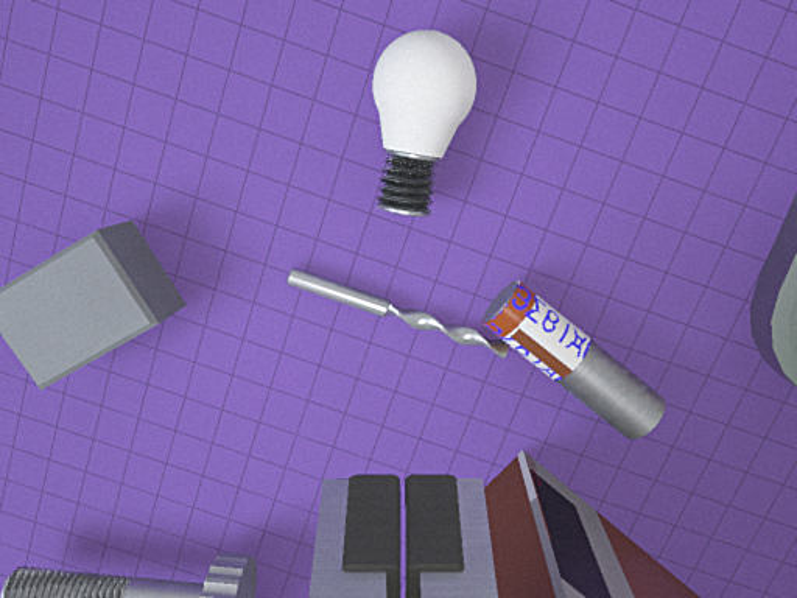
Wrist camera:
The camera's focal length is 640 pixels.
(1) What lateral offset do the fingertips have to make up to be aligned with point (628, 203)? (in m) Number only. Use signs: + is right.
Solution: 0.057
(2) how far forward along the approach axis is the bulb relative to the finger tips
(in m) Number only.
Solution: 0.058
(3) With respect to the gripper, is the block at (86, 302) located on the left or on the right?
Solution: left
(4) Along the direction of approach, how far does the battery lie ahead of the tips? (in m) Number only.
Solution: 0.042
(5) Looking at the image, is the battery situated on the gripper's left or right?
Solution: right
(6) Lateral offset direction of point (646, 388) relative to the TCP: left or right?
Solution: right
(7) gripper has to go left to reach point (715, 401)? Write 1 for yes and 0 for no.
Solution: 0
